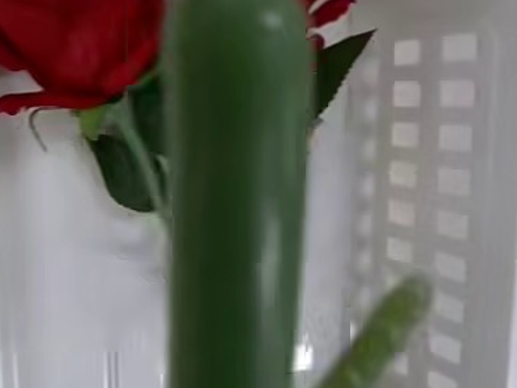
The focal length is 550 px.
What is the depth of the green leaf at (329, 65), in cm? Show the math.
True span ≈ 1.7 cm
Edge pixels: (317, 58), (346, 76)
Span in pixels = √((346 − 317)² + (76 − 58)²) = 34 px
Depth = focal length × true span / span in pixels = 550 × 1.7 / 34 = 27.5 cm
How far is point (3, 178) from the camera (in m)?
0.270
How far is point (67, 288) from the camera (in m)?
0.289
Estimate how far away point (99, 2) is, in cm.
21.5
